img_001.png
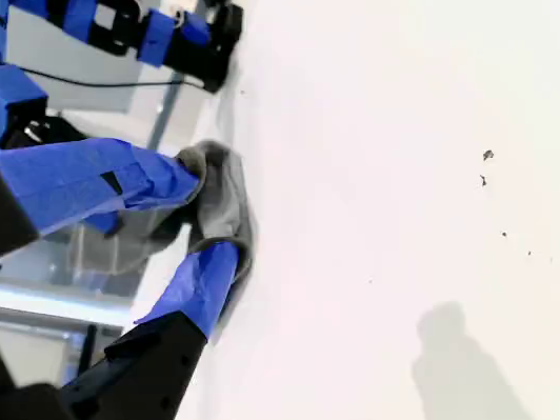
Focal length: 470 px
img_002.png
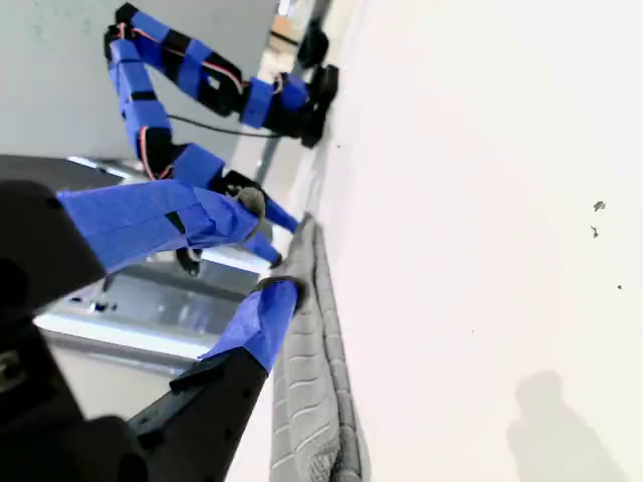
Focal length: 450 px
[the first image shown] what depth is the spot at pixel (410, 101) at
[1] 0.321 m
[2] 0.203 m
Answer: [2]
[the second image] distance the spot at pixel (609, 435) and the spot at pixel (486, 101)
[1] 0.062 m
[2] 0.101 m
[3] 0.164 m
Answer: [3]
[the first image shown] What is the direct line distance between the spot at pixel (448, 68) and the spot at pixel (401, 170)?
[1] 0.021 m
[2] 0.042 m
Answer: [2]
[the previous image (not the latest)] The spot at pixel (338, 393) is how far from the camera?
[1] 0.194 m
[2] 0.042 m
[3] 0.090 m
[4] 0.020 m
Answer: [1]
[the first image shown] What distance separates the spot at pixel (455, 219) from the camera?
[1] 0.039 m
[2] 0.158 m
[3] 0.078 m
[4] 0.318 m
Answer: [2]
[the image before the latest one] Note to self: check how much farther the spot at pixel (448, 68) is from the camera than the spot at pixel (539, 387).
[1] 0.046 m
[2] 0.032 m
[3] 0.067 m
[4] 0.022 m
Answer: [3]
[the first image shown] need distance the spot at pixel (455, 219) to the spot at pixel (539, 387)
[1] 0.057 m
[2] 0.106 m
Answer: [1]
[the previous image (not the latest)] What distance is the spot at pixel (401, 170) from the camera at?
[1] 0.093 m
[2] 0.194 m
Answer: [2]
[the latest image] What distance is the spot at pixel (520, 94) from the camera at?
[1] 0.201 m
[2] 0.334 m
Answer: [1]
